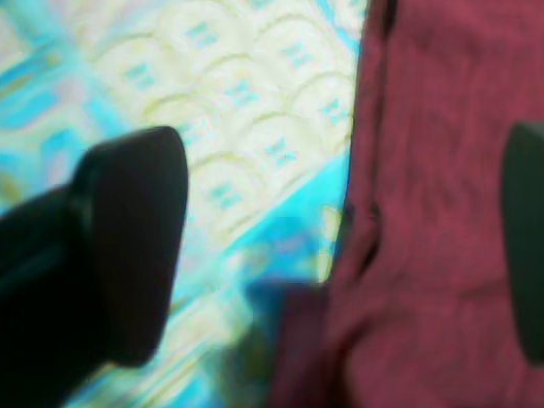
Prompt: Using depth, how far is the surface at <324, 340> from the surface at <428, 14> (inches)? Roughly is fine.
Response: 6 in

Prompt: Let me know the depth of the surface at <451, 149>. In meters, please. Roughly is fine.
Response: 0.24 m

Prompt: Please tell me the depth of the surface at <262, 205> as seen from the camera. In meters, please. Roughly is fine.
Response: 0.23 m

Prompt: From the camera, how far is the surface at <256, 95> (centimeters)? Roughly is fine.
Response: 23 cm

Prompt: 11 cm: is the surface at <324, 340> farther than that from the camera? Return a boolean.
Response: true

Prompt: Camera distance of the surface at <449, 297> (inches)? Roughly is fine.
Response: 9 in

